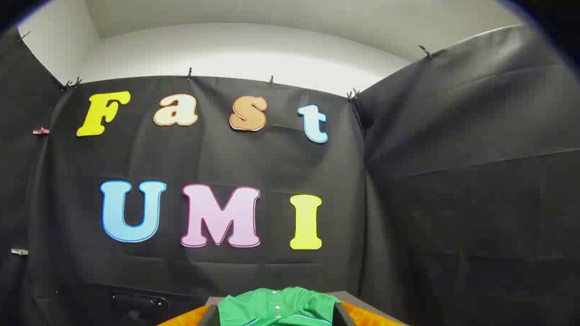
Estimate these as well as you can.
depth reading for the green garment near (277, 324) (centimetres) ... 29.8
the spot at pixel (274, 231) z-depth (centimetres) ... 103.9
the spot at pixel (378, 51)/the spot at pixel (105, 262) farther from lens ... spot at pixel (378, 51)
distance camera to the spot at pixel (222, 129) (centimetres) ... 117.2
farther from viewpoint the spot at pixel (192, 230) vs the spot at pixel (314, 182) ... spot at pixel (314, 182)
